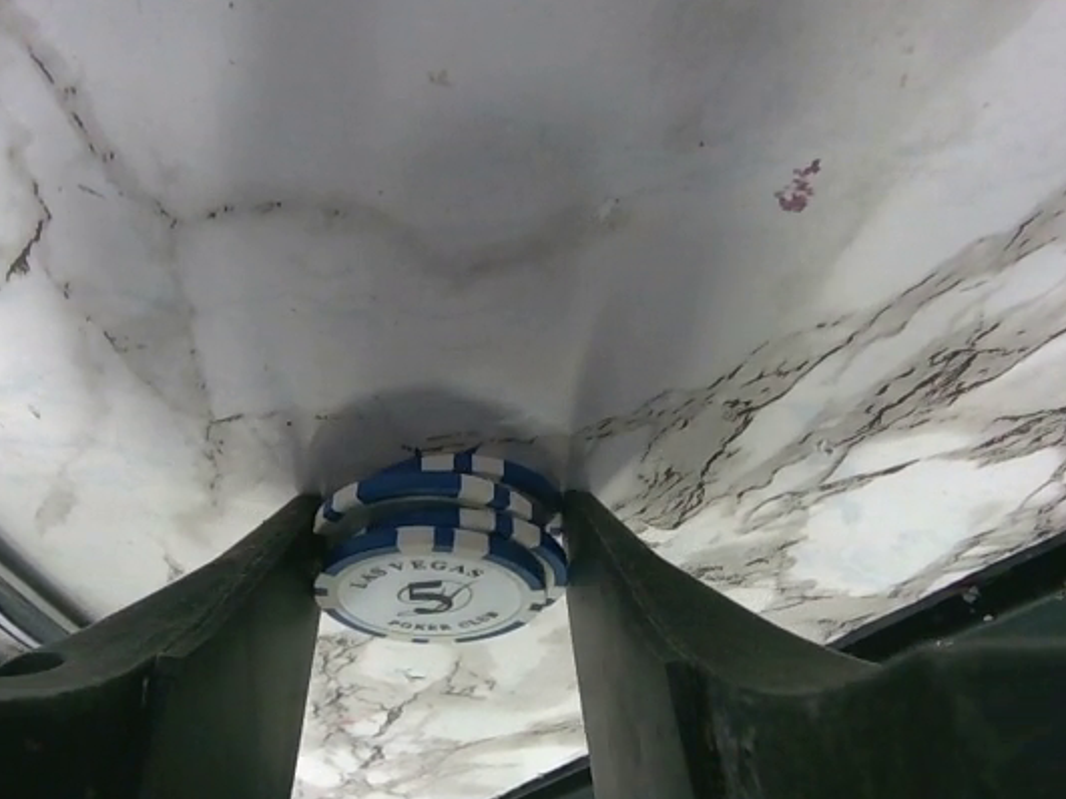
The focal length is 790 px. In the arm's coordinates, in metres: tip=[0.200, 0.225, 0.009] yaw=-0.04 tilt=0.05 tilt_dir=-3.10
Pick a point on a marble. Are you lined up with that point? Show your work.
Marble: at (715, 221)
Spot straight below the gripper: (444, 511)
Gap right in the picture ≈ 0.036 m
Gap up in the picture ≈ 0.067 m
Picture right, in the arm's axes = (cos(yaw), sin(yaw)) = (cos(-0.04), sin(-0.04)) = (0.999, -0.040)
Picture up, in the arm's axes = (-sin(yaw), cos(yaw)) = (0.040, 0.999)
Move = gap right × picture right + gap up × picture up = 0.036 × (0.999, -0.040) + 0.067 × (0.040, 0.999) = (0.039, 0.065) m
Goal = tip + move = (0.200, 0.225) + (0.039, 0.065) = (0.239, 0.290) m
Distance to move = √(0.039² + 0.065²) = 0.076 m
Lined up (within 0.02 m)? 0.076 ≥ 0.02, so no
